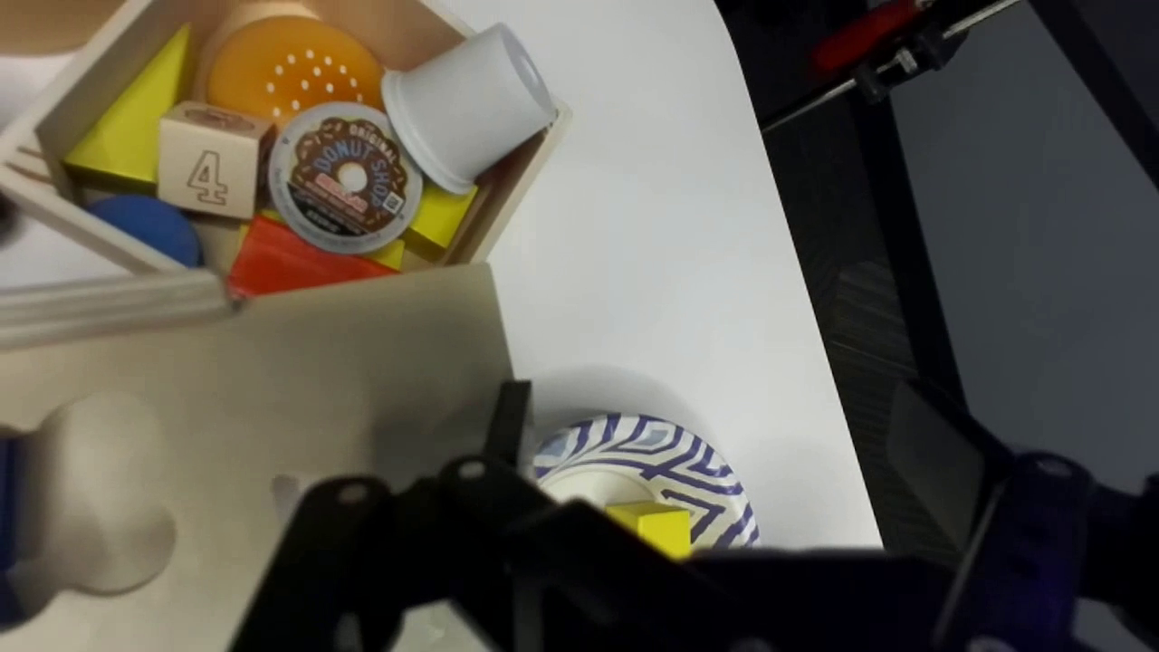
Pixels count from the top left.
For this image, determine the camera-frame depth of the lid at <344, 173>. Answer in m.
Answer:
Its depth is about 0.216 m.
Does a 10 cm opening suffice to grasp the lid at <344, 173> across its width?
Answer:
Yes.
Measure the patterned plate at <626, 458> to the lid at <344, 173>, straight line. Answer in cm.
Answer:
17.8 cm
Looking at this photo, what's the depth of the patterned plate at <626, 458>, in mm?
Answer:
Close to 314 mm.
